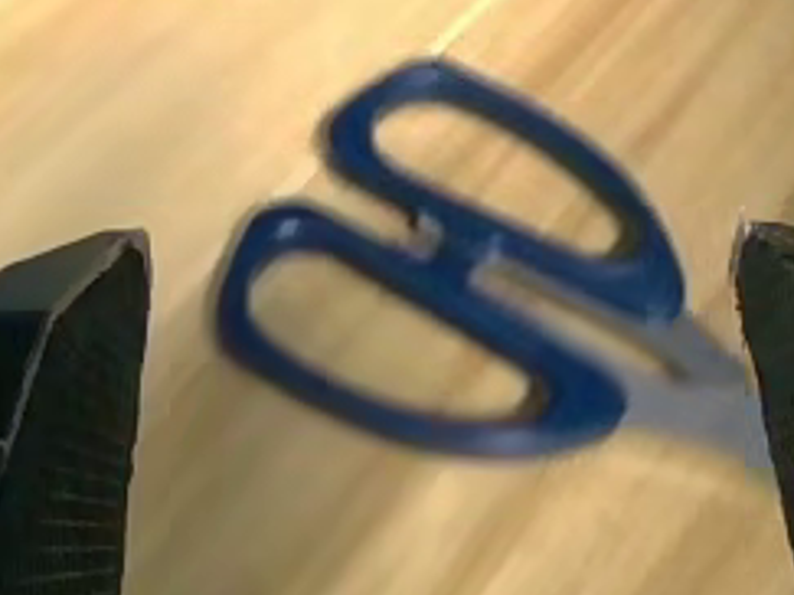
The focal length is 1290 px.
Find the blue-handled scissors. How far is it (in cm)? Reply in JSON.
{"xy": [462, 250], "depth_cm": 25.8}
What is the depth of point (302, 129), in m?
0.284
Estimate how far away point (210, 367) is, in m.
0.248
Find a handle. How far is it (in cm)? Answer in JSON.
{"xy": [576, 400], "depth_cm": 23.5}
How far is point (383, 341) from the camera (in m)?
0.252
